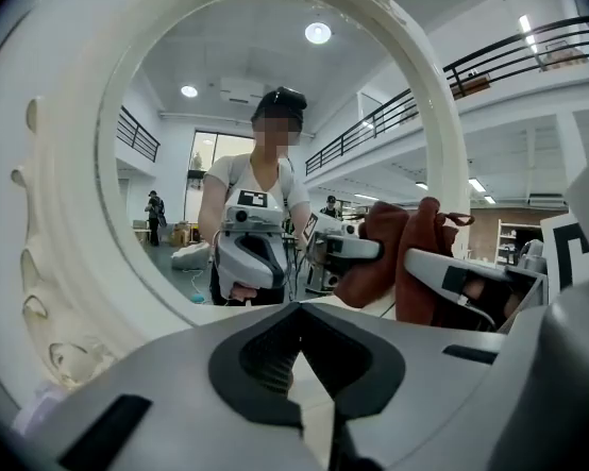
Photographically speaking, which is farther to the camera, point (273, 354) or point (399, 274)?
point (399, 274)

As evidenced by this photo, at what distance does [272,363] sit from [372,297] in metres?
0.137

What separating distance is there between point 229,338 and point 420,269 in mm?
147

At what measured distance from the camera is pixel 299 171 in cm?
622.9

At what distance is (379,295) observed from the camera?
0.542ft

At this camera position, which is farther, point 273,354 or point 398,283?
point 398,283

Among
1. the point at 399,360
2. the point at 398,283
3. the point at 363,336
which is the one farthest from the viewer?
the point at 398,283

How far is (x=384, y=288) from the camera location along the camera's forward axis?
162 mm

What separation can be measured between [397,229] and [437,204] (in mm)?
50

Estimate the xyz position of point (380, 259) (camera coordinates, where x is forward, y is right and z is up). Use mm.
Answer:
(164, 94, -28)

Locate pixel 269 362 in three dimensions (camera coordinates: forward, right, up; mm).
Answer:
(73, -13, -67)

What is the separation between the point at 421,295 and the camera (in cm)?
11.6

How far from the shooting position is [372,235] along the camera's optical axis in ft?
0.578

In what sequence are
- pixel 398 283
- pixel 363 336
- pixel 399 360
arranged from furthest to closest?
pixel 398 283
pixel 363 336
pixel 399 360

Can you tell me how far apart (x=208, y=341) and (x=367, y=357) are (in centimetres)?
6.7

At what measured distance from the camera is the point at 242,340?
0.209ft

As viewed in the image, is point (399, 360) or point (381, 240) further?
point (381, 240)

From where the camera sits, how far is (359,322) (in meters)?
0.077

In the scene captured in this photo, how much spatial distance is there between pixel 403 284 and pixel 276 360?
127mm

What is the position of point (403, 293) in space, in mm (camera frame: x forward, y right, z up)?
(131, 102, -57)

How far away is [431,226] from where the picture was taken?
12.4cm

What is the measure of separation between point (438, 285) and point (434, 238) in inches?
1.91

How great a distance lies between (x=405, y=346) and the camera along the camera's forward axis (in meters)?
0.052
